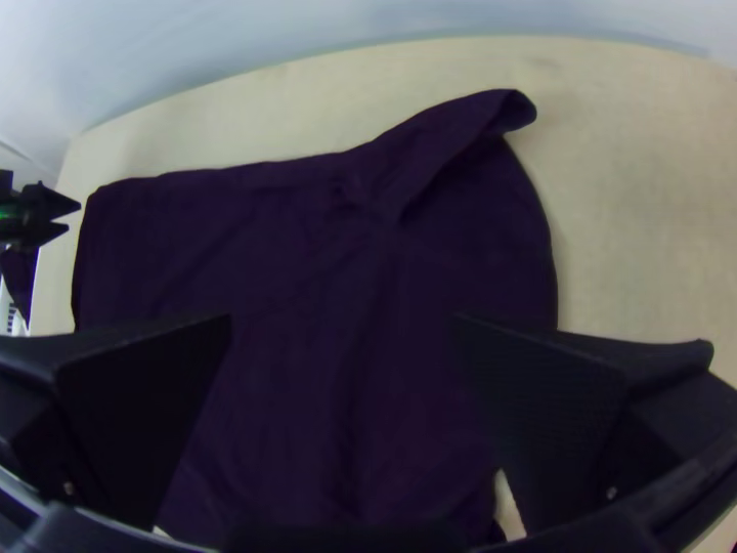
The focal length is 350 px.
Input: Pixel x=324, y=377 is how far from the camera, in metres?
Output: 0.264 metres.
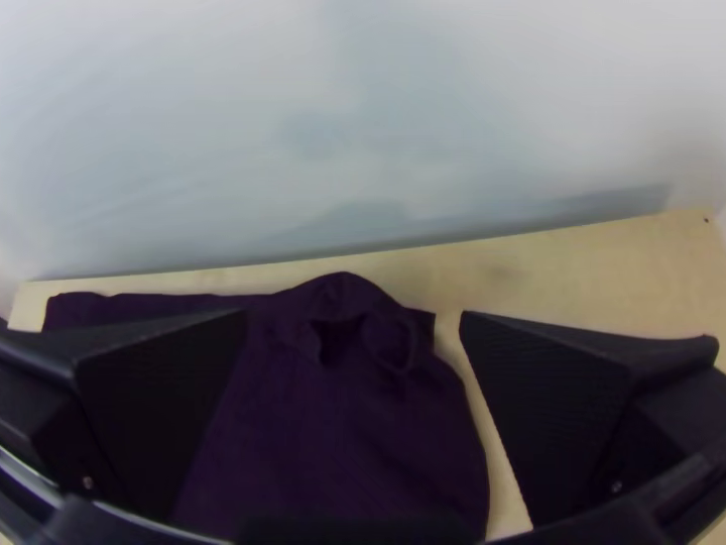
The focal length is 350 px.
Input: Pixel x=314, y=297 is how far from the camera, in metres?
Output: 0.306 metres.
